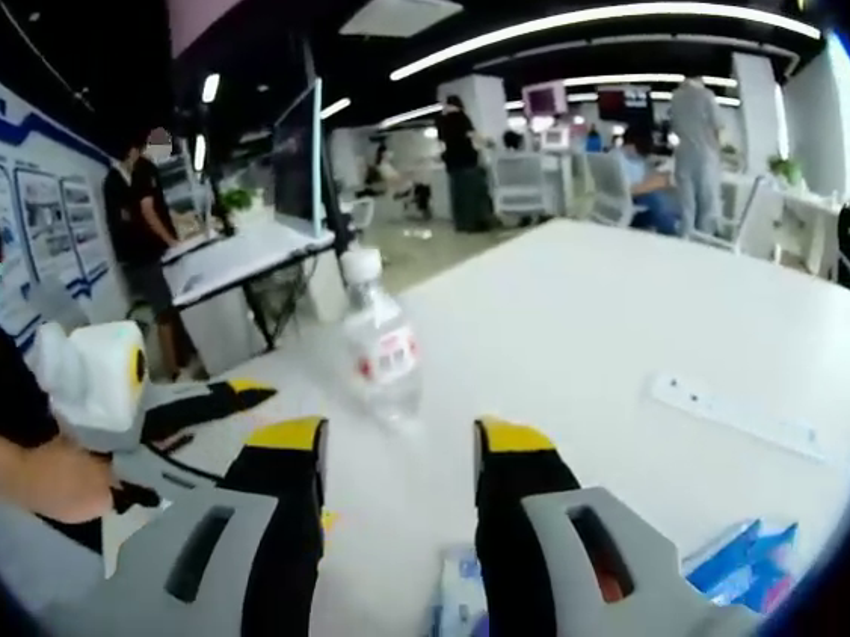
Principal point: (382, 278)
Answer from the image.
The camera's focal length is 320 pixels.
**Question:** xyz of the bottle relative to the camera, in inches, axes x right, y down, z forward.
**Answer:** (-0.6, 1.8, 10.2)

